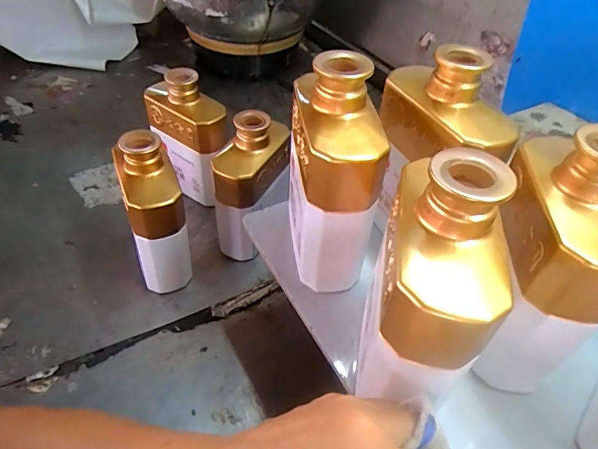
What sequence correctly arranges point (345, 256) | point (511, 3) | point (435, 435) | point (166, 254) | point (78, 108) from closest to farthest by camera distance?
point (435, 435)
point (345, 256)
point (166, 254)
point (511, 3)
point (78, 108)

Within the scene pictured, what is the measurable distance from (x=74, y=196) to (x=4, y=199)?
0.089m

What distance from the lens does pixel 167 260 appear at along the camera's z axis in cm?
45.2

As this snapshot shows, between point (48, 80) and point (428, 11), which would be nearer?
point (428, 11)

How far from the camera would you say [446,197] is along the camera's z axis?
7.57 inches

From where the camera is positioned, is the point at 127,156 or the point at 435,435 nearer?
the point at 435,435

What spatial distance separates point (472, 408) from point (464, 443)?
2.4 cm

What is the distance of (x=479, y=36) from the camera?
61.7 centimetres

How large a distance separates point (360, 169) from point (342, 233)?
0.185 feet

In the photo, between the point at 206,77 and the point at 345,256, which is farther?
the point at 206,77

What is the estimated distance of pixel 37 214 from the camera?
0.555 m

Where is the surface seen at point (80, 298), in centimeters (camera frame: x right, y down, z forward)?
(-24.3, 8.3, 46.9)

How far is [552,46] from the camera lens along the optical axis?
0.537 m

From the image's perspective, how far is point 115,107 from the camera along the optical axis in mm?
743

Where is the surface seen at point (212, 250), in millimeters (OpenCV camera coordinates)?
(-109, 33, 531)

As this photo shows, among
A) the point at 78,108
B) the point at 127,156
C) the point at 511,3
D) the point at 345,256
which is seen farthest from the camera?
the point at 78,108

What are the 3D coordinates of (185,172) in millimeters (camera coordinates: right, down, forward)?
(-153, -69, 566)

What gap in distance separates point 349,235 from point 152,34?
2.444 ft

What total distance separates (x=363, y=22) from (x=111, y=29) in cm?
49.5

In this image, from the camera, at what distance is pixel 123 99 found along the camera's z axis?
0.755m

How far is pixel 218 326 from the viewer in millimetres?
457

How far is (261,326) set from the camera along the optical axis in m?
0.460

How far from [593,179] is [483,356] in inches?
5.19
